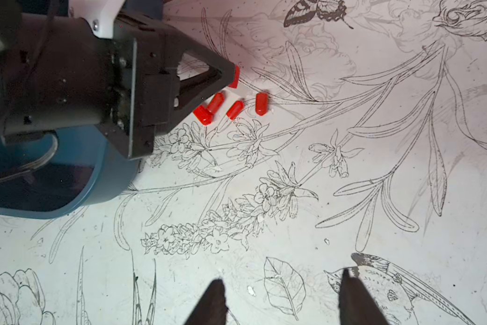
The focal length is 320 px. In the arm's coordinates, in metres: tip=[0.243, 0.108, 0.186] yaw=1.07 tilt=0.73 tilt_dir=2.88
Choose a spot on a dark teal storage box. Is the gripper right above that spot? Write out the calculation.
Dark teal storage box: at (37, 183)
Where the gripper would land: (329, 236)
Offset right in the picture ≈ -0.300 m
Offset up in the picture ≈ 0.040 m
Picture right, in the arm's axes = (cos(yaw), sin(yaw)) = (cos(1.07), sin(1.07)) = (0.480, 0.877)
Picture up, in the arm's axes = (-sin(yaw), cos(yaw)) = (-0.877, 0.480)
Move = offset right × picture right + offset up × picture up = -0.300 × (0.480, 0.877) + 0.040 × (-0.877, 0.480) = (-0.179, -0.244) m
New position = tip + move = (0.243, 0.108) + (-0.179, -0.244) = (0.064, -0.136) m
Length of the move = √((-0.179)² + (-0.244)²) = 0.303 m
Lined up (within 0.02 m)? 0.303 ≥ 0.02, so no
